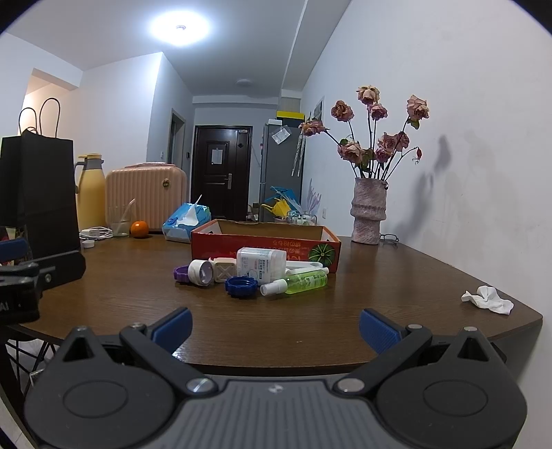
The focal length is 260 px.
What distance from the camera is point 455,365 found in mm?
54

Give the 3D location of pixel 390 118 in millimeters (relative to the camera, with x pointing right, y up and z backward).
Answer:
(553, 638, -1053)

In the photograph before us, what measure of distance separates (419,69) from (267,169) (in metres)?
2.710

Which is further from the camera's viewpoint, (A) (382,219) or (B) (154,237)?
(A) (382,219)

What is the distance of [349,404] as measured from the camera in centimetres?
4.9

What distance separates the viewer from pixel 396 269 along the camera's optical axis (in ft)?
2.023

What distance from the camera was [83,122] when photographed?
2.417m

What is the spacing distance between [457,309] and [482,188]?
404 mm

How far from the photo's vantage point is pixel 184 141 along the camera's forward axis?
4249 mm

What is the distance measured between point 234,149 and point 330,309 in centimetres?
503.6

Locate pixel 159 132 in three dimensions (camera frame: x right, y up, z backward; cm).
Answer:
(-159.7, 158.4, -296.8)

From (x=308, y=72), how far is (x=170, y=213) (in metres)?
3.179

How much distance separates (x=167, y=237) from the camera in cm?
75.3

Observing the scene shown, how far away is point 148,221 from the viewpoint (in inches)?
32.53

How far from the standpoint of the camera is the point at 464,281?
53.3cm

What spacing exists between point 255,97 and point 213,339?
5142 millimetres

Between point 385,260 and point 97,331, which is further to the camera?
point 385,260

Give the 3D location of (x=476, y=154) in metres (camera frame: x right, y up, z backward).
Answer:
(0.583, 0.279, -0.544)

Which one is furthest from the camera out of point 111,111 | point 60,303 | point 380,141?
point 111,111

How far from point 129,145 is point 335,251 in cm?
310.5

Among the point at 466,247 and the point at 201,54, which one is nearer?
the point at 466,247

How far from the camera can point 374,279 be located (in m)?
0.536

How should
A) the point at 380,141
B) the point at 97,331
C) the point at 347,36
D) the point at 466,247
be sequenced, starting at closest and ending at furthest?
the point at 97,331
the point at 466,247
the point at 380,141
the point at 347,36
